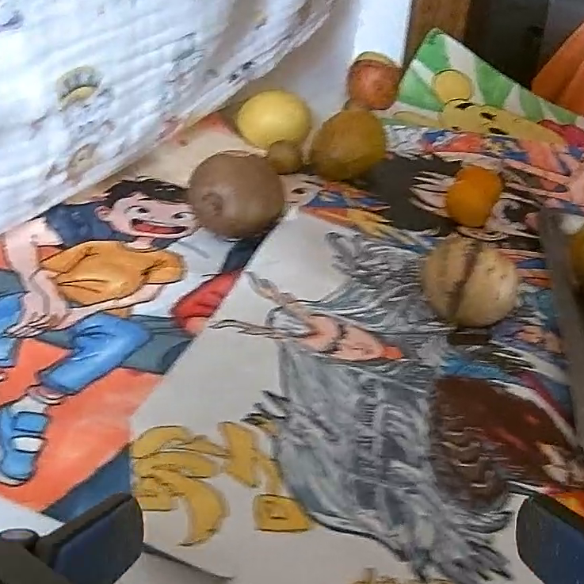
Prompt: What's the z-distance of the brown kiwi at 234,191 from the camera (millimetres)? Digits only.
Response: 314

Prompt: What width must the gripper clear to close on the brown kiwi at 234,191 (millimetres)? Digits only.
Response: 55

